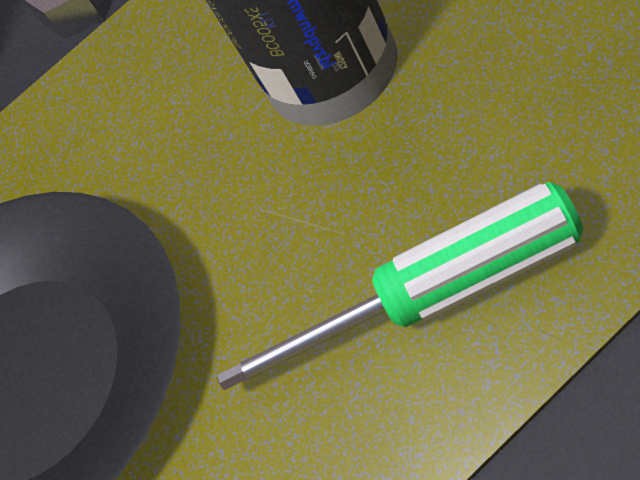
please estimate depth for the screwdriver at [445, 271]
(Unit: centimetres)

36.8

How far does the spot at pixel [250, 51] lie from the point of view of this shot in centimetres?

42.0

Quick one: depth of the spot at pixel [233, 377] in centimetres?

38.6

Quick one: depth of the spot at pixel [172, 297] in centimetres?

40.9

Camera distance of the spot at pixel [453, 426] in centimetres?

36.4

quick check: the spot at pixel [408, 277] or the spot at pixel [260, 121] closer to cam?

spot at pixel [408, 277]

So how far away from us is the spot at pixel [390, 458] in this picture in centimetres?

36.6

